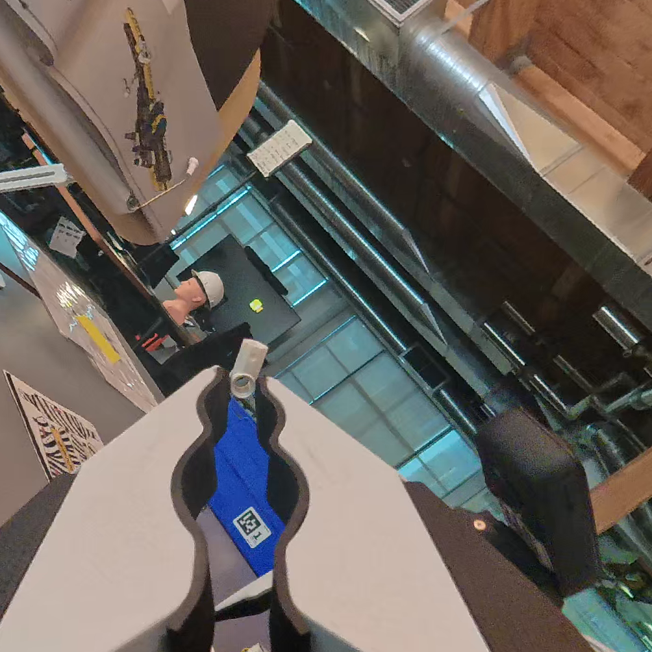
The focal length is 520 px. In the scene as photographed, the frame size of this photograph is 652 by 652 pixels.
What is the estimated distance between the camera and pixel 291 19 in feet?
17.747

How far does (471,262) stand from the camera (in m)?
5.302

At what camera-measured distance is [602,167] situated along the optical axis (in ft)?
9.868

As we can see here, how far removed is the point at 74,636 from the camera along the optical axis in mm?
57

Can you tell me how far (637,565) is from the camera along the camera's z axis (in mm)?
4789

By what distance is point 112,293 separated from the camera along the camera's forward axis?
9.247 feet

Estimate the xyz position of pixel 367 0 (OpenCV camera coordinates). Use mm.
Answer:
(168, -1668, 3294)

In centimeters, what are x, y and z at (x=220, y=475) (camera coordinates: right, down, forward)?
(-13.0, 18.4, 59.6)

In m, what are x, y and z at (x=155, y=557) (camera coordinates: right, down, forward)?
(-0.026, 0.035, 0.071)

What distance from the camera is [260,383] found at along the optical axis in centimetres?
12.7

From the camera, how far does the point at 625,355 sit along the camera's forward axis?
4192 mm

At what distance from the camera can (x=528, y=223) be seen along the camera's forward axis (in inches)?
170.72
